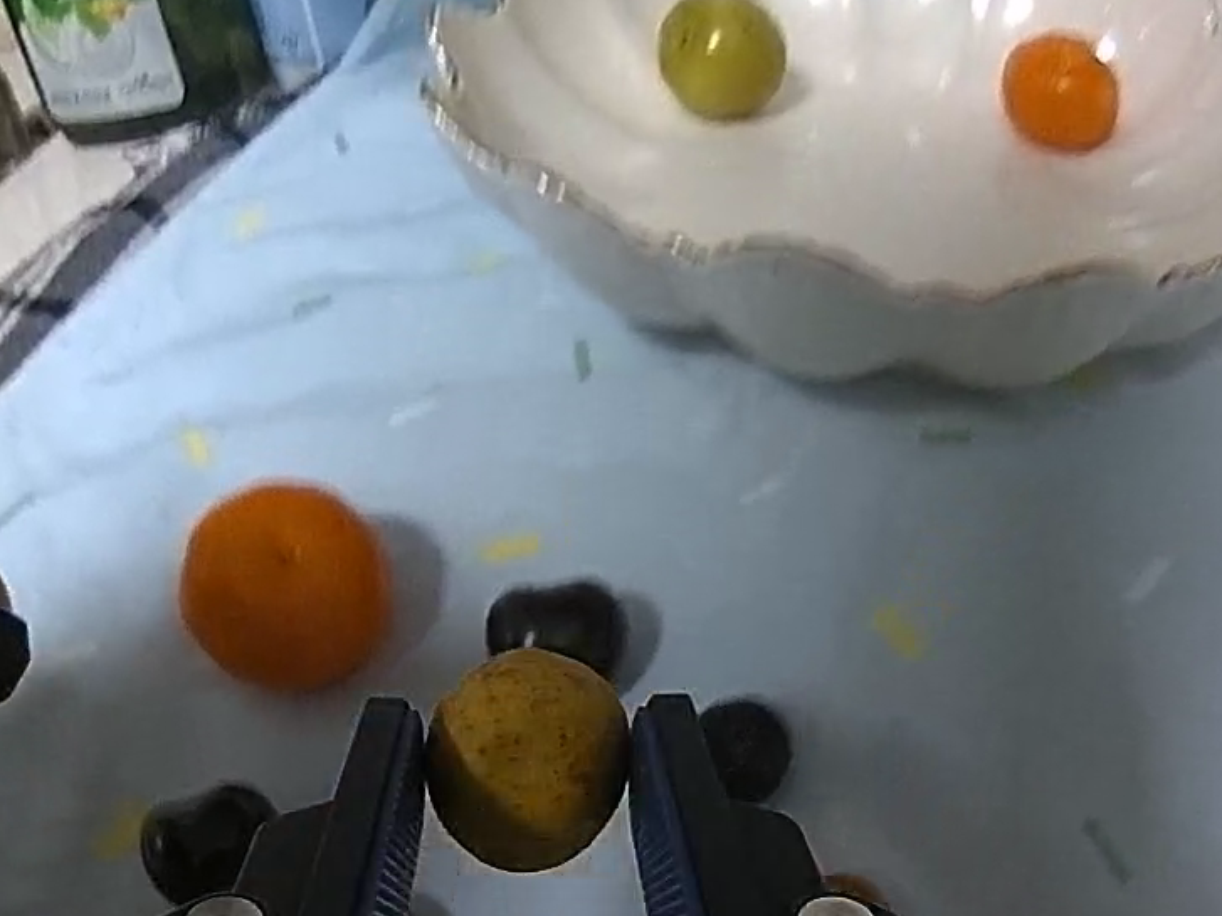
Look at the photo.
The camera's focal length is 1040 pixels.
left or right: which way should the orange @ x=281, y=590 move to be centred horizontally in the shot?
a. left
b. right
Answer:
b
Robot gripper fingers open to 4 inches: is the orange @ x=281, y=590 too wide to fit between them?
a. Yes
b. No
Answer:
b
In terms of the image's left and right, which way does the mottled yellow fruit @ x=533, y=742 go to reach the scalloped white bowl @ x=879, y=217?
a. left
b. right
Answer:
b
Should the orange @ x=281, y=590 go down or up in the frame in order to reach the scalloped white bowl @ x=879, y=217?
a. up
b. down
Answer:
a
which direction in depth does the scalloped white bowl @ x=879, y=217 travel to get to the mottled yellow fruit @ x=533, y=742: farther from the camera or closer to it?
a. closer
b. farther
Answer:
a
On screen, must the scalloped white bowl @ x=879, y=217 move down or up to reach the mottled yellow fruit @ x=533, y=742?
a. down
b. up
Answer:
a
